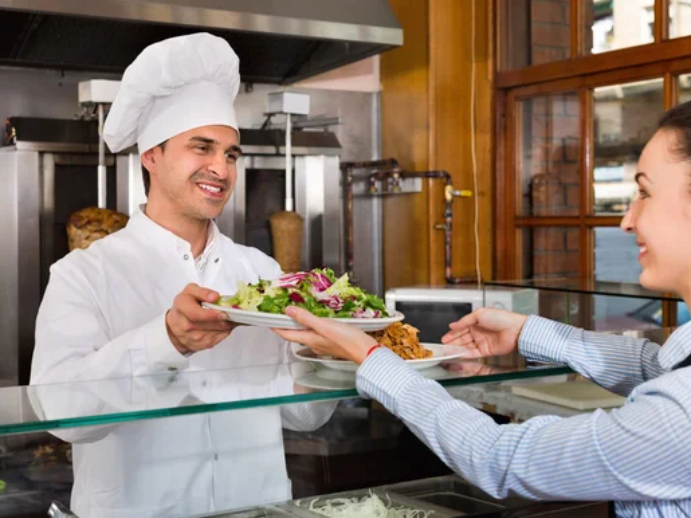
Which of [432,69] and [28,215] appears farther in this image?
[432,69]

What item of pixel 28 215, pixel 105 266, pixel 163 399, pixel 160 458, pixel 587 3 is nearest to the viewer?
pixel 163 399

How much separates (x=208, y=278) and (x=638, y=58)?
7.83 ft

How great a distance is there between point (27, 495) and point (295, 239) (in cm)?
259

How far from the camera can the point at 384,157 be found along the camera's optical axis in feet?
15.3

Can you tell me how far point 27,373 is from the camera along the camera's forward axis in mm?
3467

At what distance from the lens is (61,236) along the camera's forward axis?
3.52 meters

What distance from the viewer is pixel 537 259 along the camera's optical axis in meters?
4.38

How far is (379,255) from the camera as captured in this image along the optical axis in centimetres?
474

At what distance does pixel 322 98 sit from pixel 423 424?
3.53m

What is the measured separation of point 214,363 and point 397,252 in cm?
287

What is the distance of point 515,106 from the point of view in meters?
4.43

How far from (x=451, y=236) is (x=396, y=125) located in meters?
0.64

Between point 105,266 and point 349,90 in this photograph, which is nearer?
point 105,266

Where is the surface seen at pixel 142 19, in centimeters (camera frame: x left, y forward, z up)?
(68, 318, 80)

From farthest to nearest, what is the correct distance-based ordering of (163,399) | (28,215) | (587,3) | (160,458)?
1. (587,3)
2. (28,215)
3. (160,458)
4. (163,399)

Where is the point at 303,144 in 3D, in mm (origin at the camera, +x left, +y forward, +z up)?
(173, 3933, 476)

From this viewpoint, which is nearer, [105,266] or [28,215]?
[105,266]

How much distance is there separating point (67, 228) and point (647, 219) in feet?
8.50

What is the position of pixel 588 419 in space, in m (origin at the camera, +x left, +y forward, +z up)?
(-0.27, 1.04, -0.18)

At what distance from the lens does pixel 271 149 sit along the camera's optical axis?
3867mm

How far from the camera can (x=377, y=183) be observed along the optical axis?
14.8 ft

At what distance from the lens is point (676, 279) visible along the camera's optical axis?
1125 millimetres
